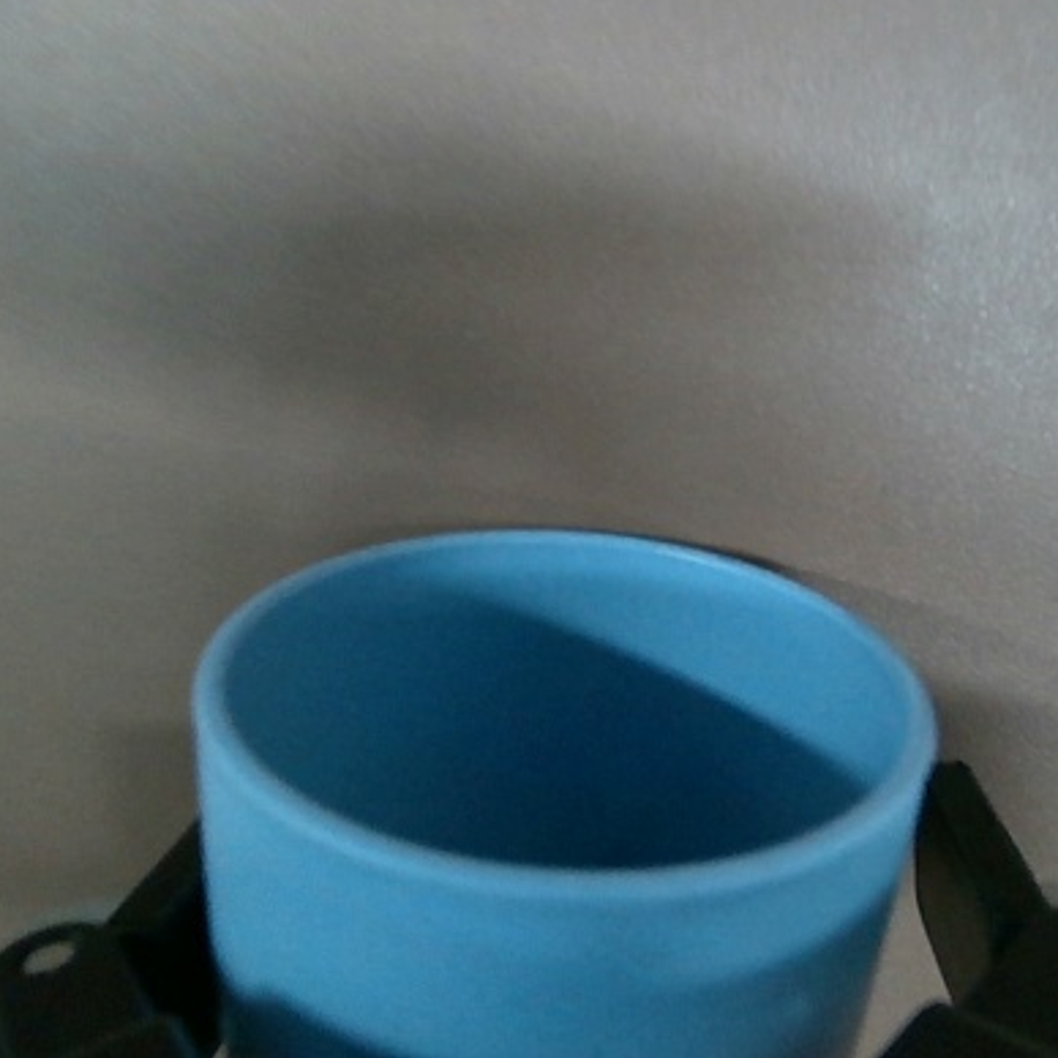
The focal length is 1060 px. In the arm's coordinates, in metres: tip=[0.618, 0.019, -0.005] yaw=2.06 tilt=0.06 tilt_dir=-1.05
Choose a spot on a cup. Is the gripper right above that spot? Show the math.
Cup: pixel (557, 794)
Where the gripper would land: (608, 794)
Gap right in the image ≈ -0.008 m
Gap up in the image ≈ 0.002 m
Image right, in the arm's axes = (cos(yaw), sin(yaw)) = (cos(2.06), sin(2.06)) = (-0.470, 0.883)
Image up, in the arm's axes = (-sin(yaw), cos(yaw)) = (-0.883, -0.470)
Move = gap right * image right + gap up * image up = -0.008 * (-0.470, 0.883) + 0.002 * (-0.883, -0.470) = (0.002, -0.008) m
Target = tip + move = (0.618, 0.019) + (0.002, -0.008) = (0.620, 0.011) m
Distance to move = sqrt(0.002^2 + (-0.008)^2) = 0.008 m
Lined up (within 0.02 m)? 0.008 < 0.02, so yes
